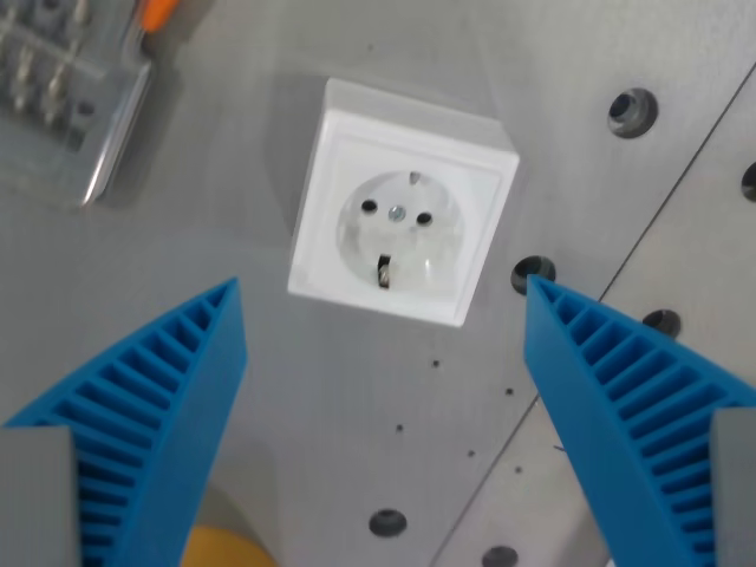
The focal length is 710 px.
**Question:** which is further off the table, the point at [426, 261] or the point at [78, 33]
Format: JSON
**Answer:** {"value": "point at [426, 261]"}

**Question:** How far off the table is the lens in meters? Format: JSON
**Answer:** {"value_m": 0.258}

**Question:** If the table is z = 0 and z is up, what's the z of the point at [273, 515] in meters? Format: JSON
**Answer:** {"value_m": 0.000}

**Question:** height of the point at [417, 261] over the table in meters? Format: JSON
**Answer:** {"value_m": 0.041}

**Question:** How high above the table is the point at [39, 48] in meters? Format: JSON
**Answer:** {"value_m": 0.017}

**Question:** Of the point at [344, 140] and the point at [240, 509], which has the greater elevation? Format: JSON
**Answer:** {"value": "point at [344, 140]"}

